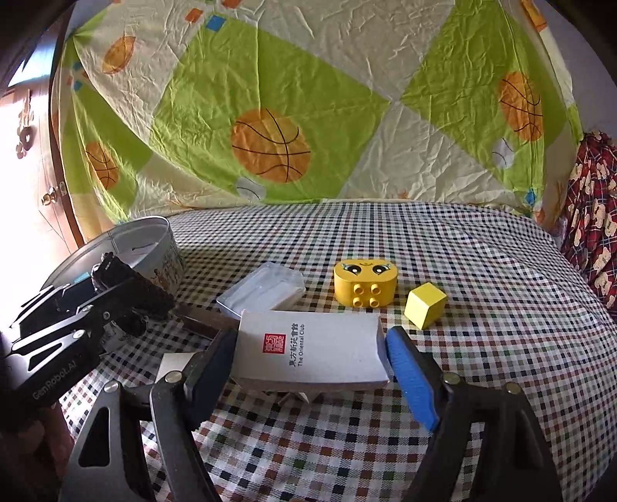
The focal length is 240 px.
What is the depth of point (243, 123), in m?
0.383
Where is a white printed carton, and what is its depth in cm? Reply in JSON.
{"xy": [309, 353], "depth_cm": 10.7}
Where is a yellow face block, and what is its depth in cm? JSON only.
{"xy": [365, 282], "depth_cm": 21.1}
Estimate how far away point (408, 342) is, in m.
0.093
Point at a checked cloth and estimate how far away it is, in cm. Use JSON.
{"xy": [482, 270], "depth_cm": 25.3}
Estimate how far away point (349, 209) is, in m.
0.448
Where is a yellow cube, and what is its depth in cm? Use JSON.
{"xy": [425, 305], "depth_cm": 17.9}
